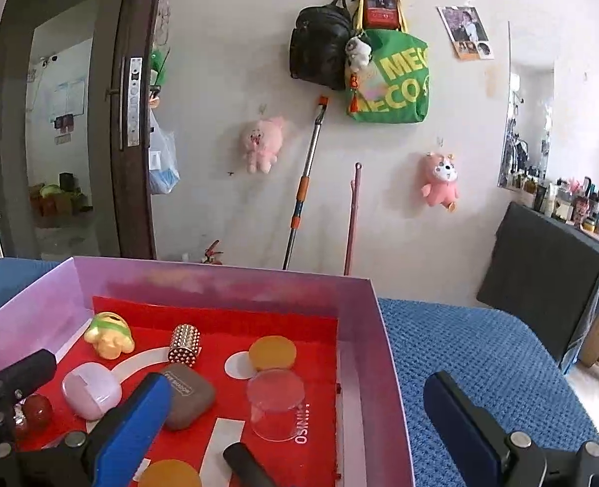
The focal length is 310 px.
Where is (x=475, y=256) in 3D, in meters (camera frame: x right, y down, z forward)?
(0.864, 0.038, 1.333)

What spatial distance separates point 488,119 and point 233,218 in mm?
1267

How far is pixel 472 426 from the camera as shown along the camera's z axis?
66 mm

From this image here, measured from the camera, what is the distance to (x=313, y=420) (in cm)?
18.5

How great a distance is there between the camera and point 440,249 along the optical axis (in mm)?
1336

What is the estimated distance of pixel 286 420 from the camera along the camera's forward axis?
165 mm

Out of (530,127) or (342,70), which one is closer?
(342,70)

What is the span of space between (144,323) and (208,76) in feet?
4.130

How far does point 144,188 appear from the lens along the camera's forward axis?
714 millimetres

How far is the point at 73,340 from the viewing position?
0.238 m

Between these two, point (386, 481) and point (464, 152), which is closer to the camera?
point (386, 481)

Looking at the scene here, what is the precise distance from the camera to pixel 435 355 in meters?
0.261

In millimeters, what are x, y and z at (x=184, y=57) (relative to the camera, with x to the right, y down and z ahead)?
(-513, -875, 1152)

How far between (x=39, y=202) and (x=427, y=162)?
4734mm

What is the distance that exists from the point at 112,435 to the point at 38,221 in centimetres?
480.1

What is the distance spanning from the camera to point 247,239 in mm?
1410

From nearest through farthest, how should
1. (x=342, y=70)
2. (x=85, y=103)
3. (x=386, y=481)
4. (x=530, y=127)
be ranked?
(x=386, y=481), (x=342, y=70), (x=530, y=127), (x=85, y=103)

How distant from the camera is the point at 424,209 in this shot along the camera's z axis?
4.202 ft

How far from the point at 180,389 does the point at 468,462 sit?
7.35 inches

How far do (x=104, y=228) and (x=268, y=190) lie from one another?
3.057 ft

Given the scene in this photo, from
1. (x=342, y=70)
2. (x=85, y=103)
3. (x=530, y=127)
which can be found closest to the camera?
(x=342, y=70)

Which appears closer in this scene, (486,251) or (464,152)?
(464,152)

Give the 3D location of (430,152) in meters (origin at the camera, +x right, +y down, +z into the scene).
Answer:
(0.560, -0.408, 1.198)
